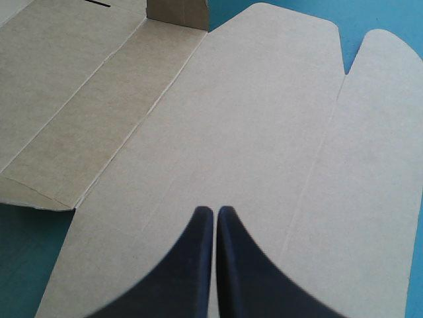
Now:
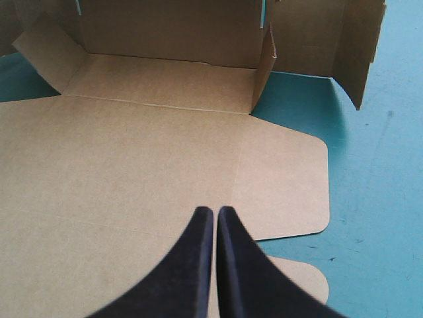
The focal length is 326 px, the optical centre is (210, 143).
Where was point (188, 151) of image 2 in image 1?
[165, 139]
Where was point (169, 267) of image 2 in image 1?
on the gripper
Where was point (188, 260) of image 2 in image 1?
on the gripper
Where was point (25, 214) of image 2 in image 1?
out of view
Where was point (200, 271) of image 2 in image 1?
on the gripper
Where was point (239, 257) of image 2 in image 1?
on the gripper
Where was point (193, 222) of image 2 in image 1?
on the gripper
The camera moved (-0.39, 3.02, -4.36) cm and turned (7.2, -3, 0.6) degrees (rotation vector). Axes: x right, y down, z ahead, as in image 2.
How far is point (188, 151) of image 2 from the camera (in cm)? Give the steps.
Same point in image 1: (165, 139)
Lens distortion: small
With the camera's turn undone = (165, 139) rotated by (-7.2, 3, -0.6) degrees = (182, 180)
Shift in y = 180 − 151 = 29 px
Pixels from centre = 180 − 143 = 37 px
Depth = (focal length × move down − pixels from centre × move ahead) / shift = (326 × 3.02 − 37 × (-4.36)) / 29 = (984.52 − (-161.32)) / 29 = 1145.84 / 29 = 39.5 cm
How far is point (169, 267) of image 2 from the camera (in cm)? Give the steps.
Same point in image 1: it moves with the camera, so can't triangulate
Estimated depth ≈ 7.8 cm
